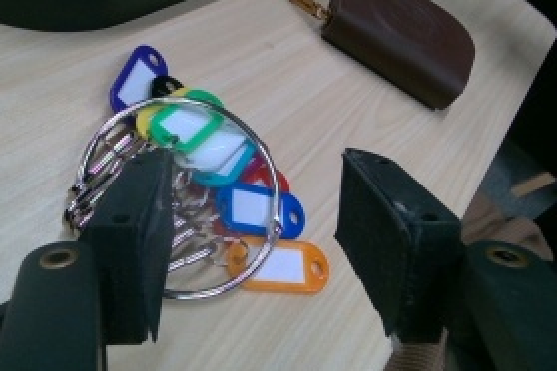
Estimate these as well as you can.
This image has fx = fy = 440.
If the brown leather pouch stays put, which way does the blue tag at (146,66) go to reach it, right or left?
right
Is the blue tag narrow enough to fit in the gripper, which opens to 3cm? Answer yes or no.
Yes.
